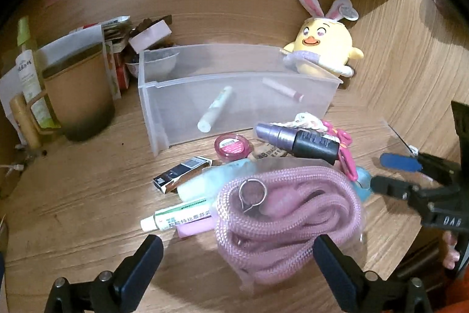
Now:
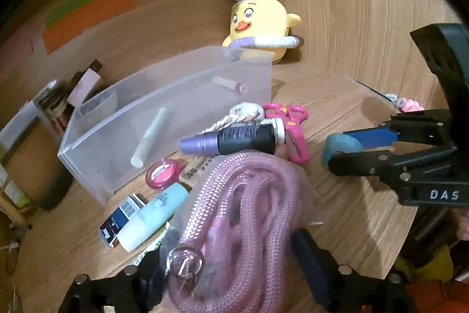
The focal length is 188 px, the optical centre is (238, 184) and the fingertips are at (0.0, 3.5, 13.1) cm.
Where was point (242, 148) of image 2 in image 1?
[312, 151]
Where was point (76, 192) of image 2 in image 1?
[116, 133]
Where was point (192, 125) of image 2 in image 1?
[253, 113]
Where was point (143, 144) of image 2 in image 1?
[212, 113]
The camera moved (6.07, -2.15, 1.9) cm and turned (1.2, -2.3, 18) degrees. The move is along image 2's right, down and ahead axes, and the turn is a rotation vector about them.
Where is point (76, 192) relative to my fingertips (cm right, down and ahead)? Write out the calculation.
Match in image 1: (116, 133)
Lens distortion: too large to triangulate
Estimated depth: about 18.3 cm
Right of the camera: about -21.8 cm
Down from the camera: about 1.1 cm
Offset = (right, down, depth) - fingertips = (-21.8, 1.1, 18.3) - (0.0, 3.5, 13.1) = (-21.8, -2.4, 5.2) cm
Between the fingers? no
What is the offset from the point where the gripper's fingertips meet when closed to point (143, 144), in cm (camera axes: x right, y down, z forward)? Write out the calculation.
Match in image 1: (212, 113)
Lens distortion: too large to triangulate
Estimated depth: about 16.5 cm
Right of the camera: about -9.3 cm
Down from the camera: about -3.9 cm
Offset = (right, down, depth) - fingertips = (-9.3, -3.9, 16.5) - (0.0, 3.5, 13.1) = (-9.3, -7.4, 3.4) cm
Between the fingers? no
